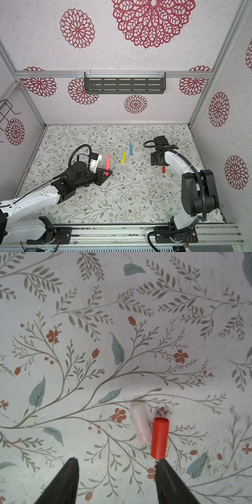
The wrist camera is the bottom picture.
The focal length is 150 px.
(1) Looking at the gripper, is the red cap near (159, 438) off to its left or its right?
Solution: Right.
